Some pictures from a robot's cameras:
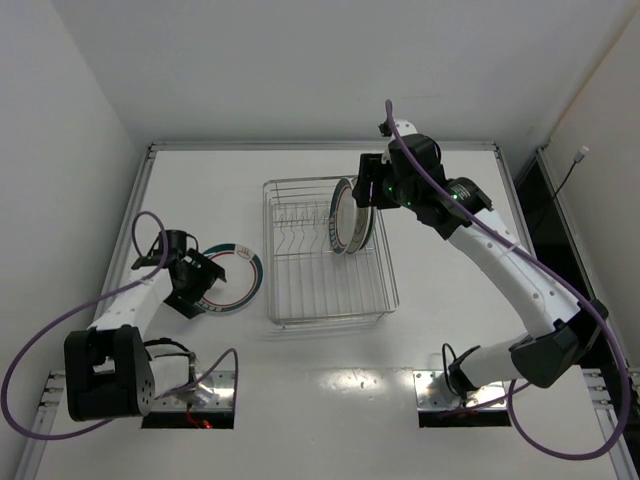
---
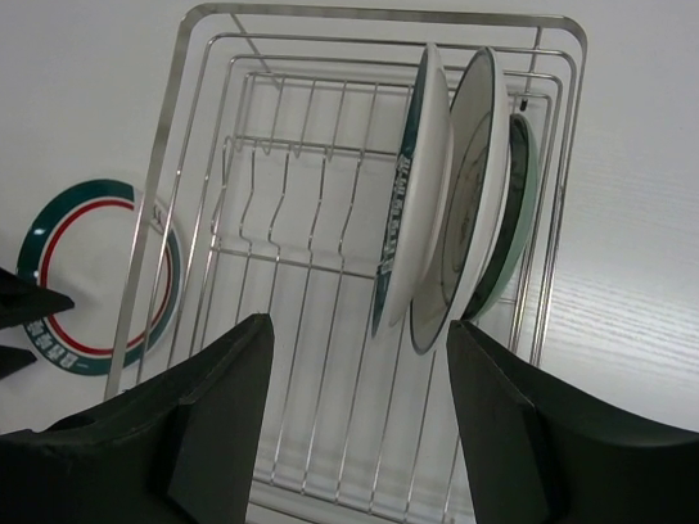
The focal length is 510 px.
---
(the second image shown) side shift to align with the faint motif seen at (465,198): Right: 2 inches
